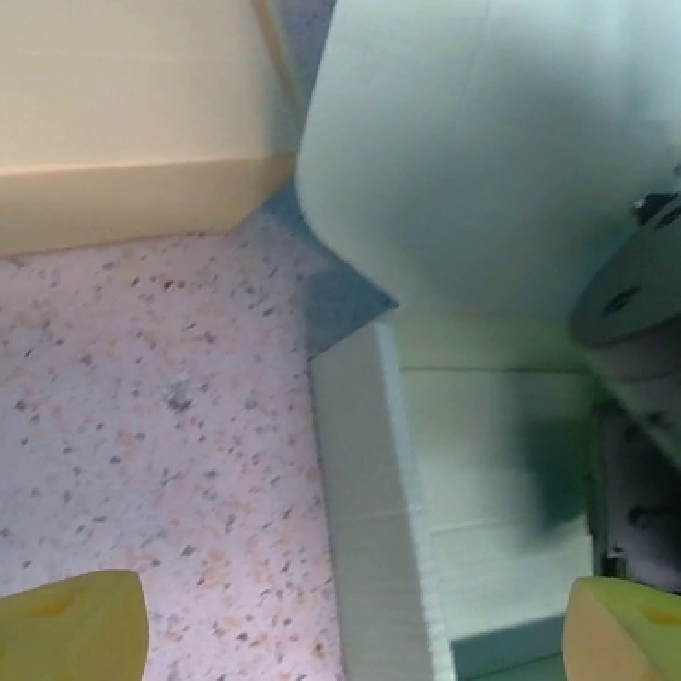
Would you need to slide right to line up with the paper box located at 527,63? Return JSON.
Answer:
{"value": true}
Would moving the gripper 0.06 m in its pointing direction leave it still before the paper box located at 527,63? Return JSON.
Answer:
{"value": true}
wrist view, fingers at the paper box located at 527,63, up or down? Return JSON.
Answer:
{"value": "up"}
